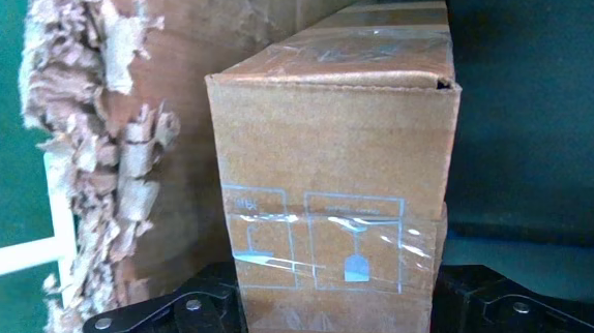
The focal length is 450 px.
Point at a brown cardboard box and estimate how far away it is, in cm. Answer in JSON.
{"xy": [333, 109], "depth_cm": 10.2}
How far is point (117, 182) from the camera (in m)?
0.119
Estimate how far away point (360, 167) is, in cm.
10.9
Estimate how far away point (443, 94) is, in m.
0.096
